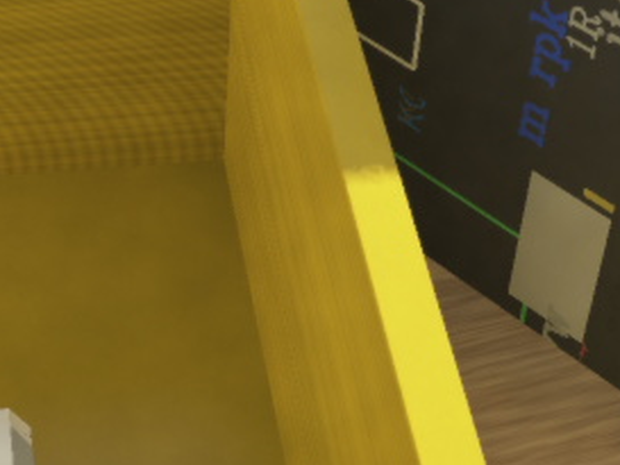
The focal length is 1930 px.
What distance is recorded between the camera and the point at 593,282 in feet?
2.15

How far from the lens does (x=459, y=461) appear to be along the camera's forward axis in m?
0.44

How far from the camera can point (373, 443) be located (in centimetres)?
48.7

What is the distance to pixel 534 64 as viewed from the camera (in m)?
0.62

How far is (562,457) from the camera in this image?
65.4cm

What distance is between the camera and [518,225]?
2.187ft

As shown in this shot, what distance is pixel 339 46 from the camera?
531 mm
